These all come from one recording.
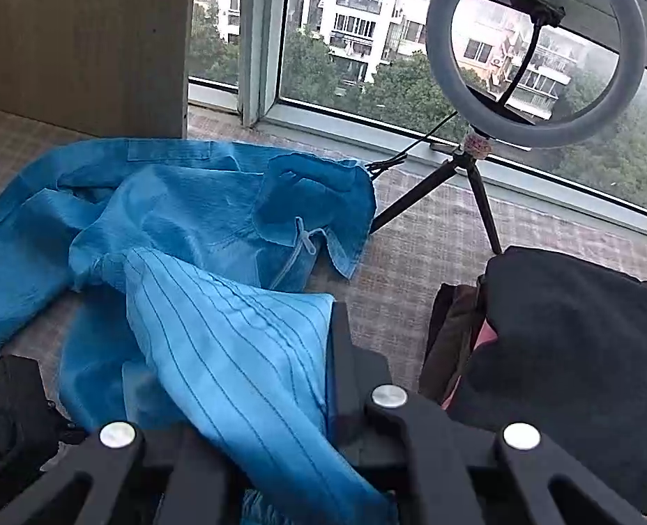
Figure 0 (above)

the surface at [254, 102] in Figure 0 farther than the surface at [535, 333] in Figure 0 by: 0.326 meters
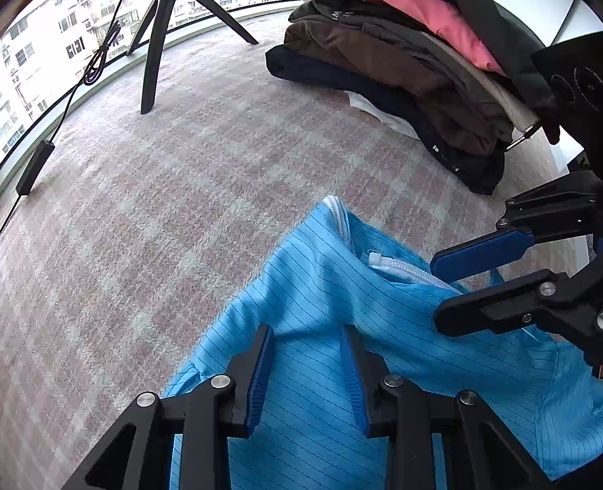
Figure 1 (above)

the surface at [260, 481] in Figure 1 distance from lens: 0.077 meters
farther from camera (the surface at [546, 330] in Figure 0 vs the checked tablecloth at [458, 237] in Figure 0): The checked tablecloth at [458, 237] in Figure 0
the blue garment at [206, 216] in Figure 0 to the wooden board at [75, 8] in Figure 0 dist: 0.383 meters
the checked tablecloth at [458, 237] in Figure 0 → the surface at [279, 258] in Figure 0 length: 0.286 meters
